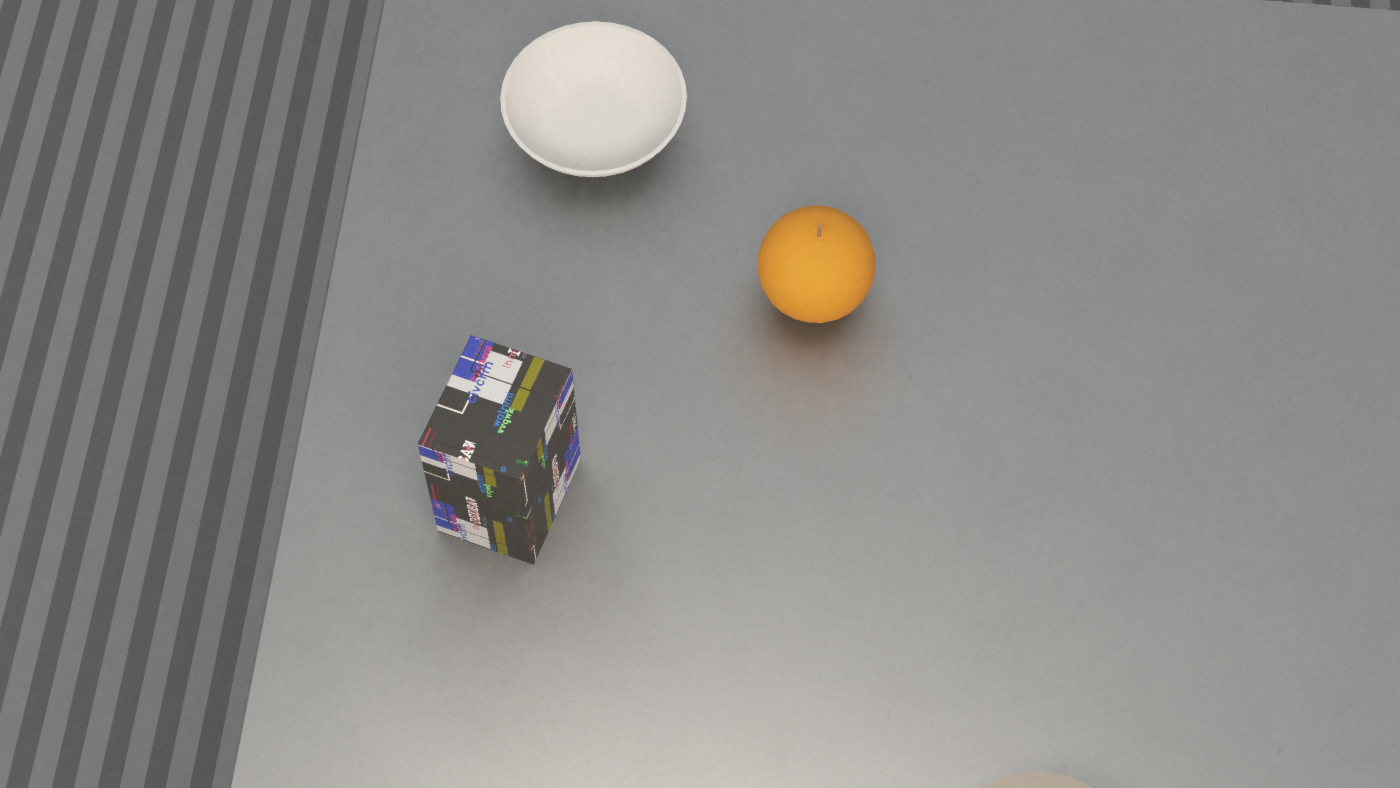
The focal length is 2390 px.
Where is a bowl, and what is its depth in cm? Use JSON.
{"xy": [593, 98], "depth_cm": 160.4}
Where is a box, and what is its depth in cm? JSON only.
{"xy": [501, 449], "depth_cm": 135.1}
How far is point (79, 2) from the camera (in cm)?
244.2
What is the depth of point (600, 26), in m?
1.597
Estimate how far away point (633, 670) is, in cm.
141.5
